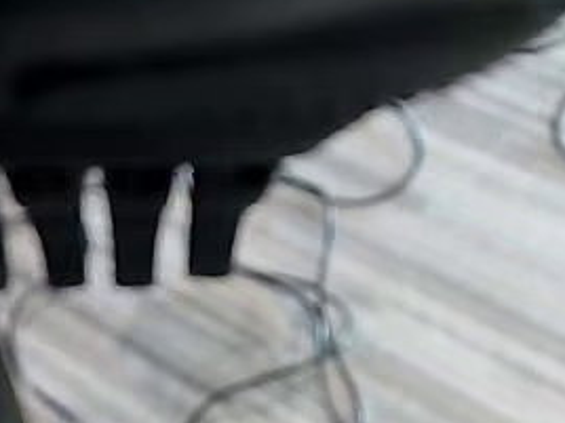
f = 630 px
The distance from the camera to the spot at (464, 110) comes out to 73.7cm.
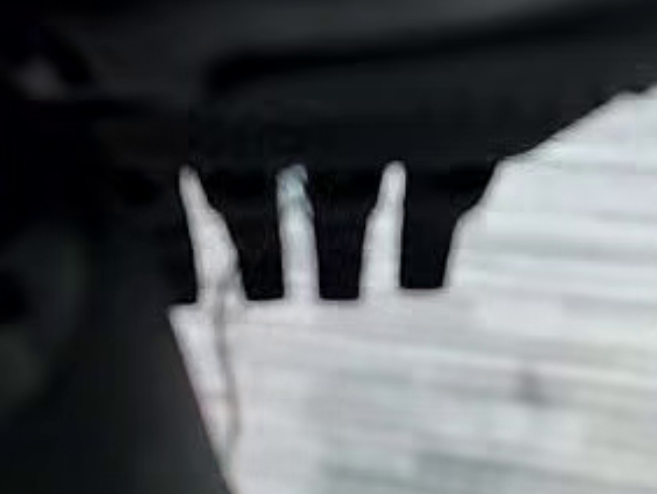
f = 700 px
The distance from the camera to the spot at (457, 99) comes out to 6.4cm.
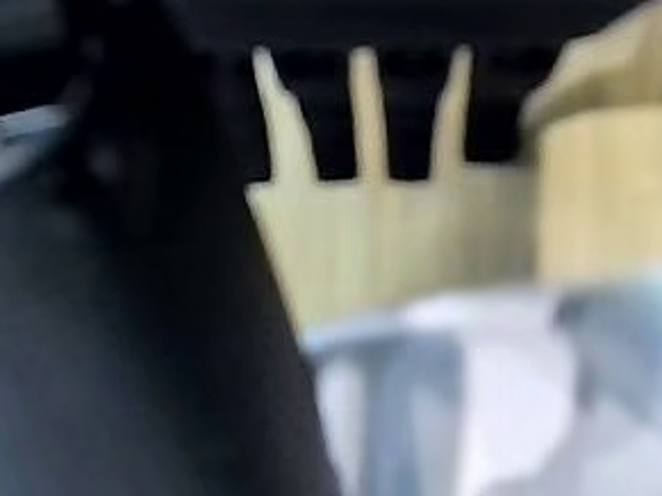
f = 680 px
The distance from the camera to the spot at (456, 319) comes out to 13.4cm.
